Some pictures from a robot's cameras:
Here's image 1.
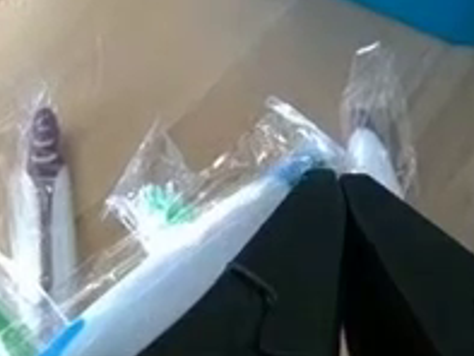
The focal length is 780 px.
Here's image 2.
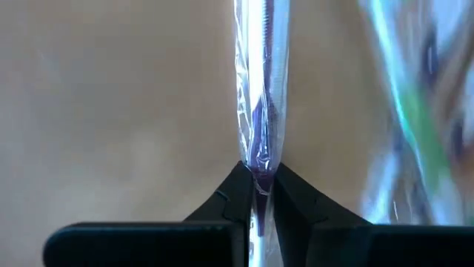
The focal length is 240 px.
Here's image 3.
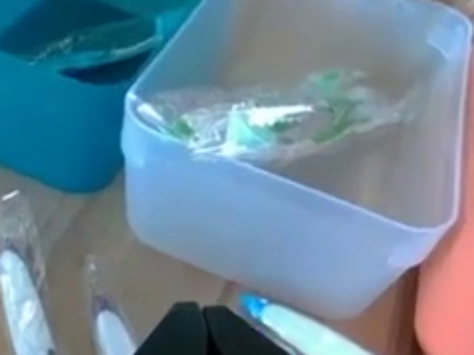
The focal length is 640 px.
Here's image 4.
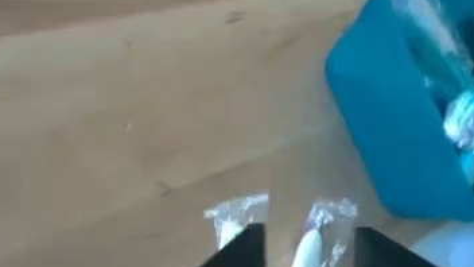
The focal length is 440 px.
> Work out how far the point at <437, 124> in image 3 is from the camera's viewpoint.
12.7 inches
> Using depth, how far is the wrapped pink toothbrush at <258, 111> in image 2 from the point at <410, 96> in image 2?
2.7 inches
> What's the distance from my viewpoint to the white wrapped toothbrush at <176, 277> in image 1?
6.4 inches
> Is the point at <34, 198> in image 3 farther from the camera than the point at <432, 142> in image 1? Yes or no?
yes
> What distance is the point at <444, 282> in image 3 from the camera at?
9.5 inches
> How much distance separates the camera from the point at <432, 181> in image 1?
8.4 inches
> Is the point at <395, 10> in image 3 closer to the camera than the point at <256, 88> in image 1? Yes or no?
no
